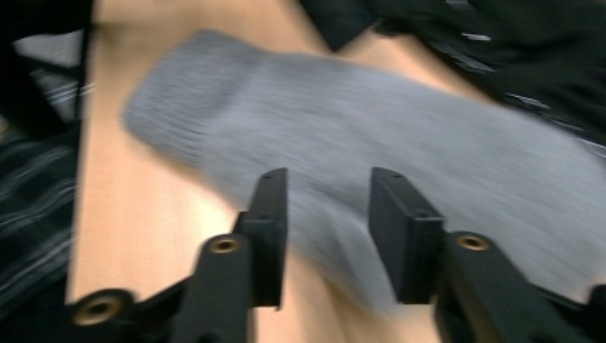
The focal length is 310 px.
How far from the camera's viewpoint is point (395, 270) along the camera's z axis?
0.079m

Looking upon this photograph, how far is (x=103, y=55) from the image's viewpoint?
24.4cm

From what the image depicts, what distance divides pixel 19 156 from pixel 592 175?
39.6cm

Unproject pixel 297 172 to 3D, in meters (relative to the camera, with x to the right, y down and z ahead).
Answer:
(-0.002, 0.001, 0.157)

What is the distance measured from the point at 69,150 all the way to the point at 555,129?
0.345 meters

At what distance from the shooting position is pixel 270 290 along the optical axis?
0.243 ft

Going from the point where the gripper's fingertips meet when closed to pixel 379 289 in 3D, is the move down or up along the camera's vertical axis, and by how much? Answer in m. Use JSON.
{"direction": "down", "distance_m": 0.043}

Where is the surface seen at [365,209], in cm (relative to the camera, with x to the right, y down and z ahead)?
(2.9, 1.8, 14.3)

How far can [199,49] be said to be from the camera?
210 mm

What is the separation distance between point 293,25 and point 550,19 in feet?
0.528

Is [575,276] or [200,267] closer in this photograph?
[200,267]

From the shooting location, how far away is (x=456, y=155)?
0.151 meters

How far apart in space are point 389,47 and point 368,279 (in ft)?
0.494

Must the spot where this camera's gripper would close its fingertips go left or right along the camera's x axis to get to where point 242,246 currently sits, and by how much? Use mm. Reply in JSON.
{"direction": "left", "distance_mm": 22}

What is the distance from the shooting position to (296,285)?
0.137 meters

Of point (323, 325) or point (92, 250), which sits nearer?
point (323, 325)

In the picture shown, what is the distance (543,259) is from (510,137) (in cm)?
6.4

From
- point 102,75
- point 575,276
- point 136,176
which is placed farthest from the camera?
point 102,75

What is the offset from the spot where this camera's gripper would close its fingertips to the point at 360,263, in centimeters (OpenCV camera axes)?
(1.6, 3.3, 2.0)

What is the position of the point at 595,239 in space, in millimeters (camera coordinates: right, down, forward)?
(112, 26, 119)

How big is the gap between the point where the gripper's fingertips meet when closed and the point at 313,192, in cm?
3.8

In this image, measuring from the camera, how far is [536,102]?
154 mm

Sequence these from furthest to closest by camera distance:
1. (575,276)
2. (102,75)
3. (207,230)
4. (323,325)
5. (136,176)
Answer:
(102,75), (136,176), (207,230), (323,325), (575,276)

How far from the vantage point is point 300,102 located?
0.590 ft

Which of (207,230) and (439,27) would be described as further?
(439,27)

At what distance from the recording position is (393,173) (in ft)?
0.316

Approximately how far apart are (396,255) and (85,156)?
0.199m
